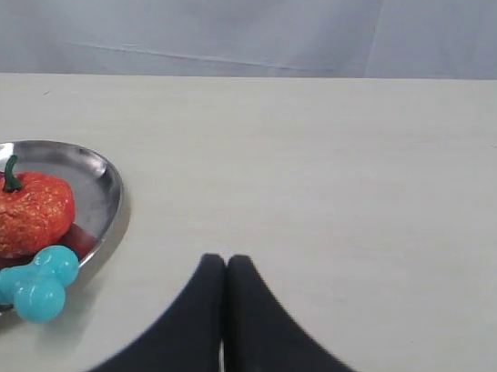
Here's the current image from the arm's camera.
Tell me how much farther the gripper must advance to line up with the green stem located at (13, 184).
1. 13.7 centimeters 2. 4.2 centimeters 3. 24.7 centimeters 4. 7.6 centimeters

3. 24.7 centimeters

You're trying to reach the bone located at (33, 287). Move left or right?
1. right 2. left

2. left

The bone located at (33, 287): still ahead of the fingertips after they advance 20 centimeters in the direction they face?
1. Yes 2. No

2. No

For the green stem located at (13, 184), what's the left/right correction for the gripper?
1. 16.6 centimeters to the right 2. 16.6 centimeters to the left

2. 16.6 centimeters to the left

